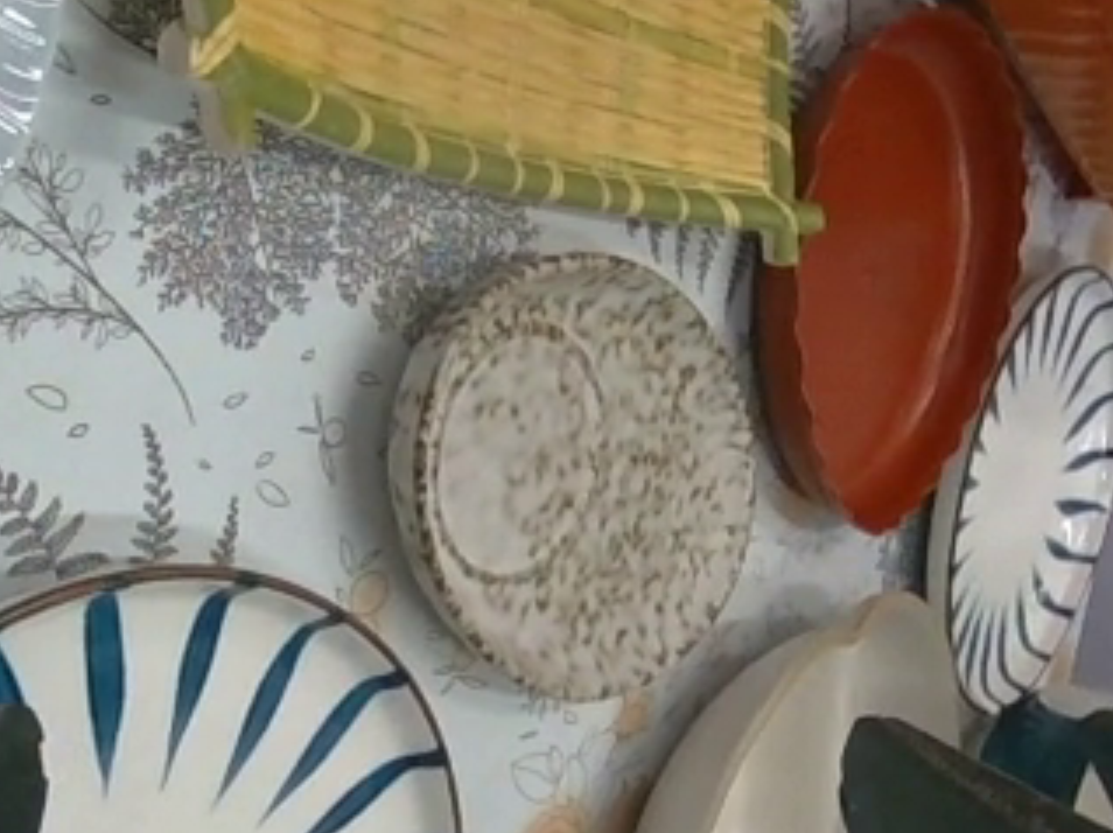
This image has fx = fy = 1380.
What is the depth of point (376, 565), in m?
0.324
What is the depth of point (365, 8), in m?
0.270
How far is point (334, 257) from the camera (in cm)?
29.2
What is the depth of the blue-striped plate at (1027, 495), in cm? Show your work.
Physical size ≈ 20.0 cm
Opposite edges: (971, 702), (1089, 266)
Size in pixels = sqrt((1089 - 971)^2 + (702 - 266)^2) = 452 px
Depth = focal length * physical size / size in pixels = 1380 * 20.0 / 452 = 61.1 cm
